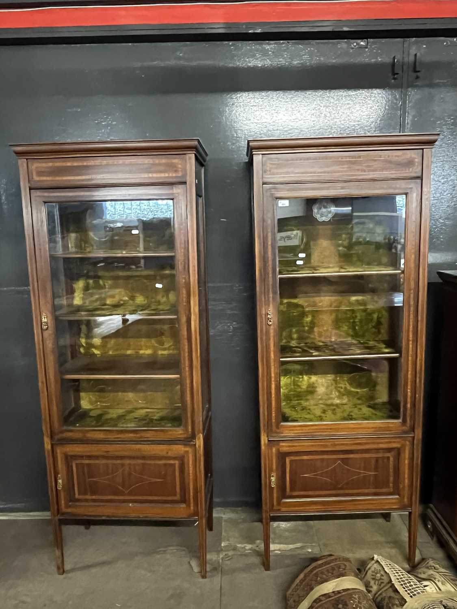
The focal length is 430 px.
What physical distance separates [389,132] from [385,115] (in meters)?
0.09

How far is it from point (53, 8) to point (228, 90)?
863 mm

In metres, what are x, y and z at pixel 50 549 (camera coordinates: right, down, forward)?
(-0.91, 1.25, 2.16)

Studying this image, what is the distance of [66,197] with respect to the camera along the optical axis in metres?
1.78

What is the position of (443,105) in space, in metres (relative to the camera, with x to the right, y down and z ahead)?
(1.08, -1.00, 2.15)

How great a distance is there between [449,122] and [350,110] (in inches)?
20.1

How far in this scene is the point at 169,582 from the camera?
1.92m

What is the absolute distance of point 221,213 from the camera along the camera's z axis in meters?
2.20

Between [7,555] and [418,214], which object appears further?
[7,555]

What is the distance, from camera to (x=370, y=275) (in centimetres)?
196

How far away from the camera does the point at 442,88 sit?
2131 mm

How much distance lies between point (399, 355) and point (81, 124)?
6.31 ft

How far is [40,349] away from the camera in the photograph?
1856 mm

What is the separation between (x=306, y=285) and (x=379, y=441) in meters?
0.77

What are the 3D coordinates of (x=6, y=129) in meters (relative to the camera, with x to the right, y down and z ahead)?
(-1.14, -0.90, 2.19)

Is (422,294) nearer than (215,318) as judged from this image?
Yes

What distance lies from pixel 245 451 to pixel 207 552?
0.52 meters

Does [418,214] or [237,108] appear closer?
[418,214]

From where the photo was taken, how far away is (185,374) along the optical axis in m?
1.85

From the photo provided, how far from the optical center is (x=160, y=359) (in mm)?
1993

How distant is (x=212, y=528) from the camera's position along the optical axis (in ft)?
7.41
